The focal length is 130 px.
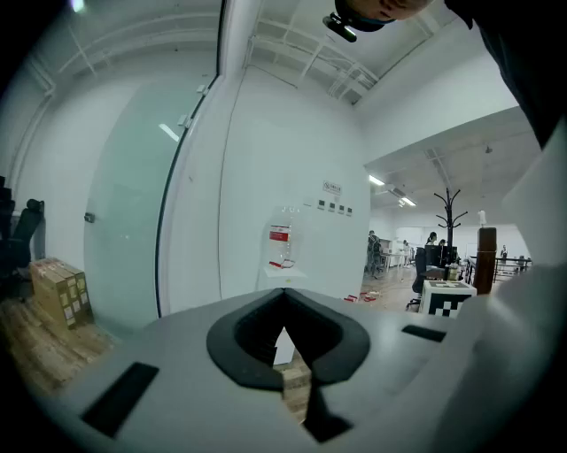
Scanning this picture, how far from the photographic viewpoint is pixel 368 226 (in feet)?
5.00

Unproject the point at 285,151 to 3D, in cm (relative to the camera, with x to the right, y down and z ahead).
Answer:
(2.4, -68.9, 115.9)

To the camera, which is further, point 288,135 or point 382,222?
point 382,222

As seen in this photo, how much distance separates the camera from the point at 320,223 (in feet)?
4.13

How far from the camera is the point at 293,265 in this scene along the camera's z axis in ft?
3.57

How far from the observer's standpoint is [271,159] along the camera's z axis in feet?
3.64

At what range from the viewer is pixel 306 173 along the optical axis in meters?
1.23

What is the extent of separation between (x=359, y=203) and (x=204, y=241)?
1655 millimetres

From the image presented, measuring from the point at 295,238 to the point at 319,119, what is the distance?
1.45 meters

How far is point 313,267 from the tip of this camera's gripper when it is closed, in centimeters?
119.4

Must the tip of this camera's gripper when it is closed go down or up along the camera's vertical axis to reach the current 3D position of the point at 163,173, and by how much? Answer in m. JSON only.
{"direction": "up", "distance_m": 0.370}

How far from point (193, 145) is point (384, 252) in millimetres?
5408

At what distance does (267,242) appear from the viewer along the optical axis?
3.538ft

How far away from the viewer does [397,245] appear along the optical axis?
3934mm

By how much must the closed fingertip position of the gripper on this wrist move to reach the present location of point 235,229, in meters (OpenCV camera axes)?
(-0.375, -0.019, 0.881)

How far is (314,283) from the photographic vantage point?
4.013 feet

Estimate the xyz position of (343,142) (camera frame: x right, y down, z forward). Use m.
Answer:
(0.752, -1.031, 1.437)

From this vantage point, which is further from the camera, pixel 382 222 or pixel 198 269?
pixel 382 222

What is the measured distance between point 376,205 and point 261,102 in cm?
450.2

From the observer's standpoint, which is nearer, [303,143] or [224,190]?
[224,190]

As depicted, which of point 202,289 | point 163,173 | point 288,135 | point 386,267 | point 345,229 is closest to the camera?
point 163,173

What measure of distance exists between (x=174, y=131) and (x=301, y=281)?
1389 millimetres

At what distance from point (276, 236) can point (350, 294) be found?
1242mm

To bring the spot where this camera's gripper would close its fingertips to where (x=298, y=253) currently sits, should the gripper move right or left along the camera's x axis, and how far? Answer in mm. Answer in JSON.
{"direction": "right", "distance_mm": 125}

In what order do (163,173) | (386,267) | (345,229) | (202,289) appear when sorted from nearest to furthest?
(163,173) → (202,289) → (345,229) → (386,267)

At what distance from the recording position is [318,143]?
129.8 cm

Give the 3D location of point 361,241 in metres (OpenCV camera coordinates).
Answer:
(0.934, 0.204, 1.466)
